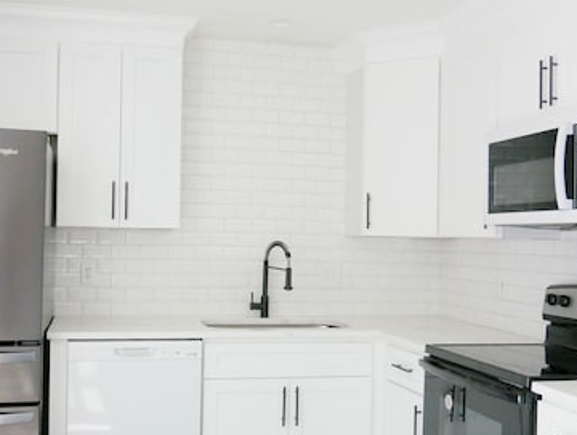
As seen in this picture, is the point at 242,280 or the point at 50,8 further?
the point at 242,280

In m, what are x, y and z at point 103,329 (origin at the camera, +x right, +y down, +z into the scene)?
(-0.88, 0.53, 3.50)

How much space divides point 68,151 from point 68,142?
5 centimetres

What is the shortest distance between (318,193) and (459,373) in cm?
177

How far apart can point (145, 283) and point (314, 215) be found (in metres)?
1.07

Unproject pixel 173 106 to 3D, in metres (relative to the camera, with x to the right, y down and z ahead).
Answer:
(-0.60, -0.58, 3.92)

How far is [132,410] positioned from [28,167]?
1214mm

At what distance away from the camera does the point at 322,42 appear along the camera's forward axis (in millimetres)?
4345

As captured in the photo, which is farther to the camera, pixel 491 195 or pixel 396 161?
pixel 396 161

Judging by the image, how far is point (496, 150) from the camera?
10.9ft

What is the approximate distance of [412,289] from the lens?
4583 millimetres

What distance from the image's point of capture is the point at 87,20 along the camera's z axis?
375 centimetres

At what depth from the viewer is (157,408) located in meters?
3.49

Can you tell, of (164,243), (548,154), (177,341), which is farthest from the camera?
(164,243)

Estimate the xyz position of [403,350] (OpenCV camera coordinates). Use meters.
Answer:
(0.54, 0.63, 3.56)

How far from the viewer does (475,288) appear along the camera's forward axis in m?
4.23

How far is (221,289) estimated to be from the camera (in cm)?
429

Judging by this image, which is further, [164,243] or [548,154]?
[164,243]

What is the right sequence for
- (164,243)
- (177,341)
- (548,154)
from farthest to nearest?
(164,243) → (177,341) → (548,154)

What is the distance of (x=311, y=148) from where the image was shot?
14.7 ft

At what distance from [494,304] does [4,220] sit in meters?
2.50

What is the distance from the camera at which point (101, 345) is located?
11.3ft

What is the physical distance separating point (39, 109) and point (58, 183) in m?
0.38
